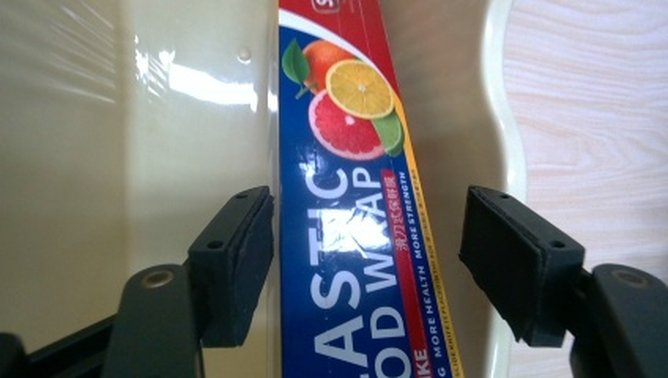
Q1. What distance is pixel (0, 115) from the camera at?
A1. 15.3 cm.

Q2. quick q: pixel (101, 207) under 40 cm from the cam? (Y/N)
A2. Y.

Q3. What's the range from the camera to pixel (188, 183)?
A3. 22.1 cm.

Q4. closer one? pixel (369, 216) / pixel (197, 49)
A4. Pixel (369, 216).

Q5. Please identify which of pixel (63, 243) and pixel (246, 65) is nearest the camera.
A5. Pixel (63, 243).

Q6. How far is pixel (63, 243) away from pixel (197, 49)?
A6. 13.6 cm.

